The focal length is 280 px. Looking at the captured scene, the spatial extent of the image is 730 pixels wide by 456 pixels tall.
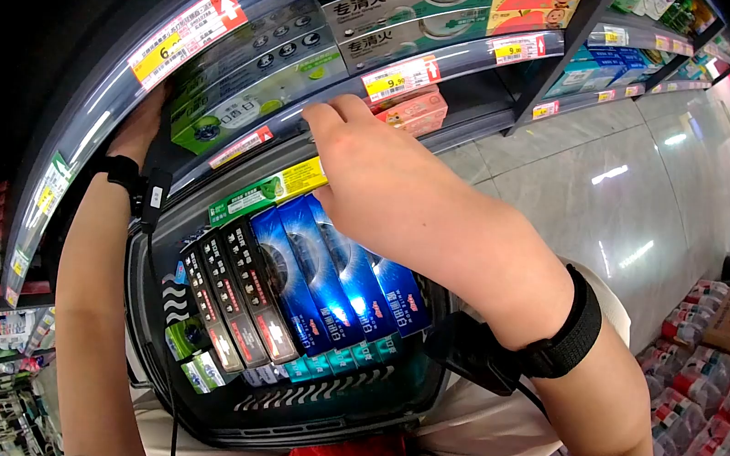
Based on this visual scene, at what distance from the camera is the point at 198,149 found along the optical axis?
1.037 feet

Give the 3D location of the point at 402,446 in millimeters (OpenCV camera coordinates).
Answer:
(48, 269, 270)

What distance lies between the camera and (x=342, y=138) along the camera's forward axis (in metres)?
0.143

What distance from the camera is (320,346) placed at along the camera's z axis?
298 mm

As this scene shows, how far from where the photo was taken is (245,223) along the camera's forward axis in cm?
31.6

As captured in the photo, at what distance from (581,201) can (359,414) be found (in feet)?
2.555

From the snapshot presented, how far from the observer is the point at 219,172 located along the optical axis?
1.087 feet

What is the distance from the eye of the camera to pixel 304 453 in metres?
0.286

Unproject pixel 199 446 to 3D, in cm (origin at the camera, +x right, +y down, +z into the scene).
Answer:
(-25.7, 32.6, 27.7)

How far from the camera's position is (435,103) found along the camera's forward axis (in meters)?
0.482

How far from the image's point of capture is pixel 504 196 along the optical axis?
64.7 centimetres

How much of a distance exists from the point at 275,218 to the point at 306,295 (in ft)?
0.314

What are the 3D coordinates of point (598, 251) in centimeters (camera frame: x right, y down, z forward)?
(67.9, 4.7, 61.1)

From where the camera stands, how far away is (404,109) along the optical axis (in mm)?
488
